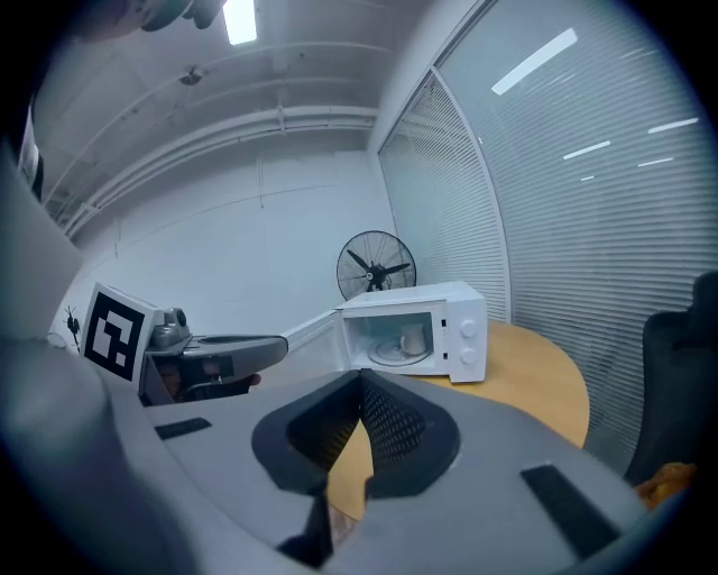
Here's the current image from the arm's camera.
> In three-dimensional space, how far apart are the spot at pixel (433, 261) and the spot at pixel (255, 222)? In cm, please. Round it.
177 cm
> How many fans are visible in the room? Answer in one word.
One
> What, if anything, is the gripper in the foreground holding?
The gripper in the foreground isn't holding anything.
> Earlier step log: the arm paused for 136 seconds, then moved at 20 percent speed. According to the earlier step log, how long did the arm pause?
The arm paused for 136 seconds.
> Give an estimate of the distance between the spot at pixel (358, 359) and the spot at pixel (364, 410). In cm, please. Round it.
53 cm
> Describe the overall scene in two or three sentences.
A wide fisheye view shows a room with white walls and a large glass partition with horizontal blinds. A white appliance sits on a wooden-topped table with a black fan behind it. Gray gripper parts fill the foreground, and a black-and-white square marker is visible on the left.
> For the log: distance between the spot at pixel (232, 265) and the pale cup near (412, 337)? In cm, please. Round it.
182 cm
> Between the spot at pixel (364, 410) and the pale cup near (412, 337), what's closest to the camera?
the spot at pixel (364, 410)
